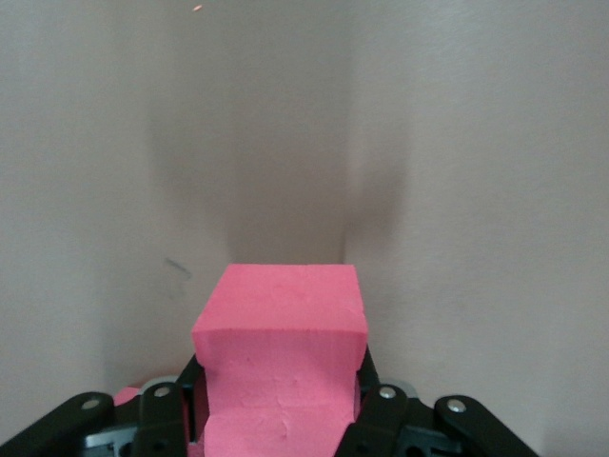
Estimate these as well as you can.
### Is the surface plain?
Yes, mostly plain.

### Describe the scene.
A bright pink, block-shaped object sits between black gripper parts at the bottom of the view. Behind it is a plain greyish surface with soft shadows and a small dark smudge.

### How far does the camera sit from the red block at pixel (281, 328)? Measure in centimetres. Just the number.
12.4

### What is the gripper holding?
It appears to be holding a pink block-shaped object.

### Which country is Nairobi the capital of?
Kenya.

